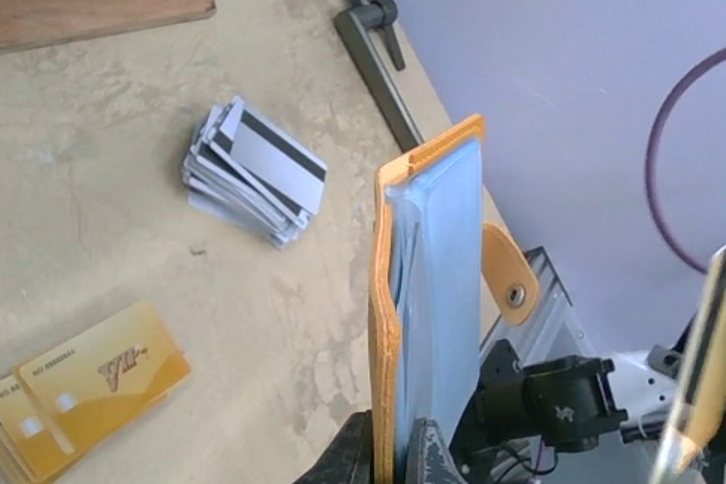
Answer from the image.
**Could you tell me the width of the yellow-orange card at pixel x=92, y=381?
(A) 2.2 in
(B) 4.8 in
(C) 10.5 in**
(A)

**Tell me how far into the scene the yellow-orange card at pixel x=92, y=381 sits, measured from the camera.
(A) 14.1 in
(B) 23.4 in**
(A)

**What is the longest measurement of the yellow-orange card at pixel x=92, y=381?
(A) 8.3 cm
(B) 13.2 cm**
(A)

